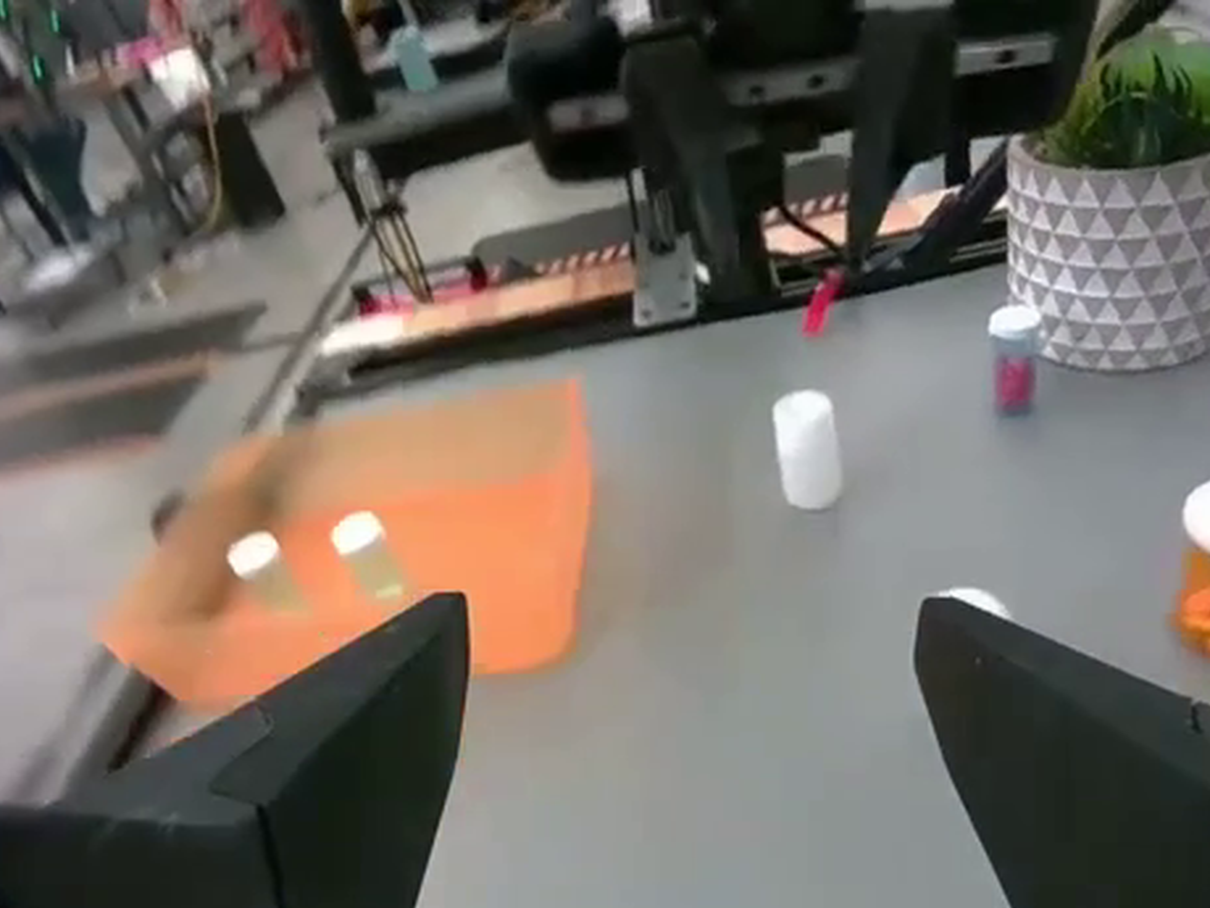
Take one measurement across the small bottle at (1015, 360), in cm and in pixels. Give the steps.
Physical size ≈ 6.3 cm
Edges: (1015, 306), (1015, 414)
Apparent size = 414 - 306 = 108 px
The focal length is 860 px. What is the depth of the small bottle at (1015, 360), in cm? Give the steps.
Distance = focal length · physical size / apparent size = 860 · 6.3 / 108 = 50.2 cm
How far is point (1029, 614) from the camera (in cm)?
38.9
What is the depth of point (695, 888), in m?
0.329
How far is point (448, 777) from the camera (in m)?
0.098
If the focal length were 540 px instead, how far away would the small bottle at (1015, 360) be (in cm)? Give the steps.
Distance = focal length · physical size / apparent size = 540 · 6.3 / 108 = 31.5 cm
